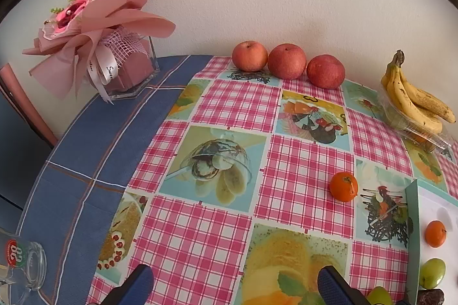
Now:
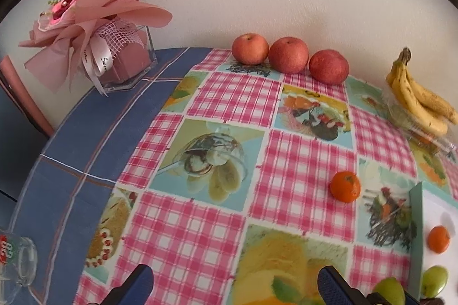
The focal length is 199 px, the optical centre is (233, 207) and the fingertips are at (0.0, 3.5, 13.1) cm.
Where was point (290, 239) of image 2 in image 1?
[294, 237]
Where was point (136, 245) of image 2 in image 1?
[148, 246]
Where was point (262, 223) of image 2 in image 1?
[266, 223]
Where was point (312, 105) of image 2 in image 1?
[310, 110]
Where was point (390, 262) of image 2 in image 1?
[388, 257]
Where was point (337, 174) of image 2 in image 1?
[336, 175]
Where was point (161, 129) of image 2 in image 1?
[168, 136]
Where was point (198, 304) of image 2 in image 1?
[209, 300]
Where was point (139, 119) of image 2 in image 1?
[145, 127]
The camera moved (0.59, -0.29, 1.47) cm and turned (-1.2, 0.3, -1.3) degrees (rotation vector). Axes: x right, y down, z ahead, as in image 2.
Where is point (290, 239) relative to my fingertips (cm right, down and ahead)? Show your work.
Same point in image 1: (294, 237)
Lens distortion: small
Without the rotation = (294, 237) rotated by (1.2, -0.3, 1.3) degrees = (292, 234)
Shift in y = 234 - 239 = -5 px, too small to triangulate
Estimated depth ~ 19.2 cm
Right of the camera ~ 5.7 cm
Down from the camera ~ 3.2 cm
Offset = (right, down, depth) - fingertips = (5.7, 3.2, 19.2) - (0.0, 3.5, 13.1) = (5.7, -0.3, 6.1) cm
Between the fingers? no
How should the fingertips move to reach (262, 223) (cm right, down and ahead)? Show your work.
Same point in image 1: (266, 223)
Lens distortion: small
Without the rotation = (266, 223) rotated by (1.2, -0.3, 1.3) degrees = (265, 220)
Shift in x = 265 - 262 = 3 px, too small to triangulate
Estimated depth ~ 19.9 cm
Right of the camera = (x - centre x) * depth / focal length = (262 - 233) * 19.9 / 199 = 2.9 cm
Down from the camera = (y - centre y) * depth / focal length = (223 - 207) * 19.9 / 199 = 1.6 cm
Offset = (right, down, depth) - fingertips = (2.9, 1.6, 19.9) - (0.0, 3.5, 13.1) = (2.9, -1.9, 6.8) cm
Between the fingers? no
